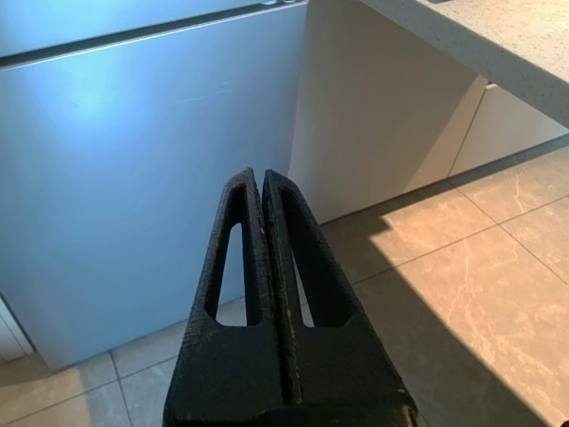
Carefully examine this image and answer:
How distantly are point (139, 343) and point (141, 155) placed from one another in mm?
579

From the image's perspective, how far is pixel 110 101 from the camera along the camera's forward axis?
2.213 feet

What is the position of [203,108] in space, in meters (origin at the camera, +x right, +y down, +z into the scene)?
(-0.136, -0.176, 0.772)

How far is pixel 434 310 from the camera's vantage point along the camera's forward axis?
1.292 meters

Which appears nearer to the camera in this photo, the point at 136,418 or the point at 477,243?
the point at 136,418

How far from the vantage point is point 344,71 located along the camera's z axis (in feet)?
3.221

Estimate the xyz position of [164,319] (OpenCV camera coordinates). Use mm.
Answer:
(-294, 256, 1128)

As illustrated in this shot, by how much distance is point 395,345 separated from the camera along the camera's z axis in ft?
3.972

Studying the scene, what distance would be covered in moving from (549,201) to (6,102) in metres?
1.559

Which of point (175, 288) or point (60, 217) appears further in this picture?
point (175, 288)

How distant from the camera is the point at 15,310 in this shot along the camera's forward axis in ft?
2.830

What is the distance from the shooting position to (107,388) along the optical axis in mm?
1068

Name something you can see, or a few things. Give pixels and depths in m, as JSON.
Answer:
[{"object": "bottom door", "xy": [104, 177], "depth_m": 0.760}]

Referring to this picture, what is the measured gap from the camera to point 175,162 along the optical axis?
32.19 inches

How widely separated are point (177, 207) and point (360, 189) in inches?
22.80

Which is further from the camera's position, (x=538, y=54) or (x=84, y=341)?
(x=84, y=341)

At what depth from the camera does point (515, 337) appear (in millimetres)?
1260

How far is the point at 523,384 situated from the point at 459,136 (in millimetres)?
643
